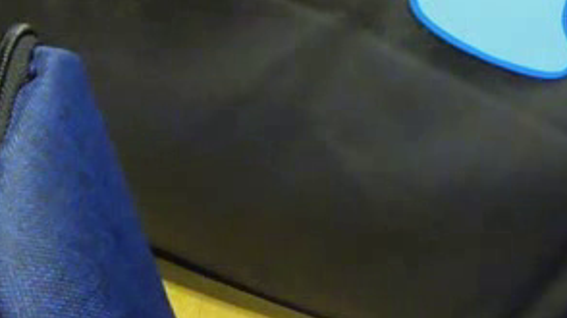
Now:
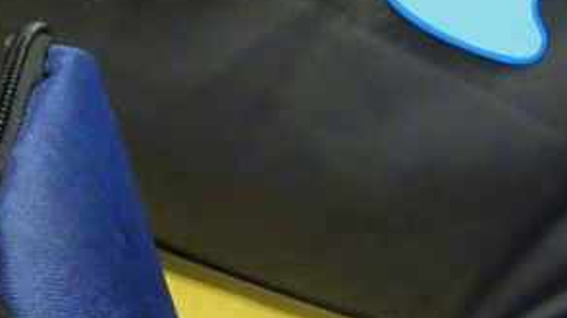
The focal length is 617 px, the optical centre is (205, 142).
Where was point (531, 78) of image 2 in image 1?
[562, 92]
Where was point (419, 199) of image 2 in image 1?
[448, 217]
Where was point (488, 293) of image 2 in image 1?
[520, 315]
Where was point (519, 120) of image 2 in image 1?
[551, 136]
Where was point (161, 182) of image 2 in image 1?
[185, 199]
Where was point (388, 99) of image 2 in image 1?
[416, 114]
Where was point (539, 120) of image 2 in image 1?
out of view
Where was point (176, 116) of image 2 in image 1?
[201, 132]
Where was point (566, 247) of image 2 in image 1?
out of view
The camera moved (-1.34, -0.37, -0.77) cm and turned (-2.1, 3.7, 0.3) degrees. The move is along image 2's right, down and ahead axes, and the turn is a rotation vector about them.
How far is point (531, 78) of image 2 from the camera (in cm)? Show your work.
Match in image 1: (562, 92)
Lens distortion: too large to triangulate
Depth ~ 52.9 cm
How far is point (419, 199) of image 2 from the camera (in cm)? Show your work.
Match in image 1: (448, 217)
Lens distortion: too large to triangulate
Depth ~ 58.2 cm
